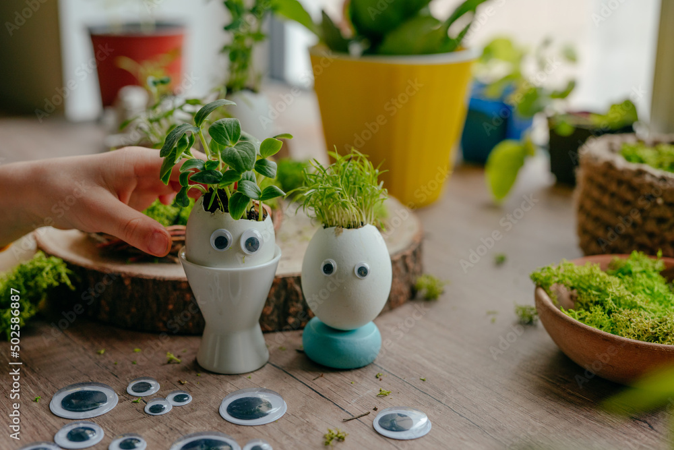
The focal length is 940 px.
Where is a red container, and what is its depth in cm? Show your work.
Pixel: (136, 52)
Endpoints: (96, 65), (183, 40)
Size in pixels = sqrt((183 - 96)**2 + (65 - 40)**2) = 91 px
True size ~ 9.5 cm
Depth = focal length * true size / size in pixels = 940 * 9.5 / 91 = 98.1 cm
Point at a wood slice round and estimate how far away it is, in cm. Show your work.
Pixel: (175, 295)
Endpoints: (59, 295), (420, 260)
Size in pixels = sqrt((420 - 59)**2 + (295 - 260)**2) = 363 px
True size ~ 20.8 cm
Depth = focal length * true size / size in pixels = 940 * 20.8 / 363 = 53.9 cm
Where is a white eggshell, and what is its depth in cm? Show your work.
Pixel: (344, 283)
Endpoints: (341, 328), (352, 230)
Size in pixels = sqrt((352 - 341)**2 + (328 - 230)**2) = 99 px
True size ~ 5.1 cm
Depth = focal length * true size / size in pixels = 940 * 5.1 / 99 = 48.4 cm
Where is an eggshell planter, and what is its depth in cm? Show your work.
Pixel: (230, 285)
Endpoints: (224, 212), (236, 373)
Size in pixels = sqrt((236 - 224)**2 + (373 - 212)**2) = 161 px
True size ~ 8.1 cm
Depth = focal length * true size / size in pixels = 940 * 8.1 / 161 = 47.3 cm
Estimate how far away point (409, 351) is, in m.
0.528
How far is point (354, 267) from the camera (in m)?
0.480
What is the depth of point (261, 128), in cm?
67.9
